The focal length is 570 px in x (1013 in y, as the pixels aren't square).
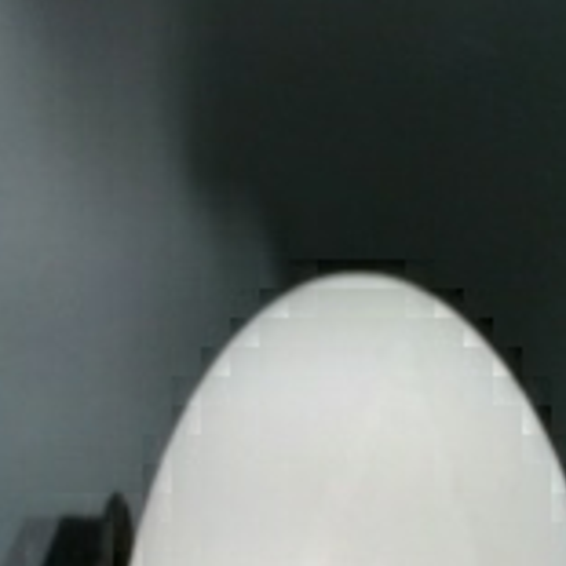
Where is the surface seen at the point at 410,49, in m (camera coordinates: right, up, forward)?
(0.023, 0.024, 0.102)

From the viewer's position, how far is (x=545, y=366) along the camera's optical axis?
0.398 feet

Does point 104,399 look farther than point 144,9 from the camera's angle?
Yes

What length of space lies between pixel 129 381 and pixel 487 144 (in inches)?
3.02

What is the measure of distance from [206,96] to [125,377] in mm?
39

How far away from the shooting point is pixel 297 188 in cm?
11.0

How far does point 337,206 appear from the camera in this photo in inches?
4.37

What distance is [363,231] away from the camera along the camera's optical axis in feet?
0.368

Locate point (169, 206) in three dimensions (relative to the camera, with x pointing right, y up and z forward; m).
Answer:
(-0.021, 0.008, 0.111)

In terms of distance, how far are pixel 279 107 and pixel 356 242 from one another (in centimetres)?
2.2

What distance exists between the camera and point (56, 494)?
13.0 centimetres

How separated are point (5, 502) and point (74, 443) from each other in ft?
0.058

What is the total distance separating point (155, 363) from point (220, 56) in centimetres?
4.0

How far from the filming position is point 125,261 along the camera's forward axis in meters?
0.115

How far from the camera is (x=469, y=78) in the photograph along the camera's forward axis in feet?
0.339

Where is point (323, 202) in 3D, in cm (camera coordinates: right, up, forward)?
(0.8, 0.9, 11.1)

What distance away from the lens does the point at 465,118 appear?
0.105 metres

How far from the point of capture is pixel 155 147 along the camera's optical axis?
0.354 feet
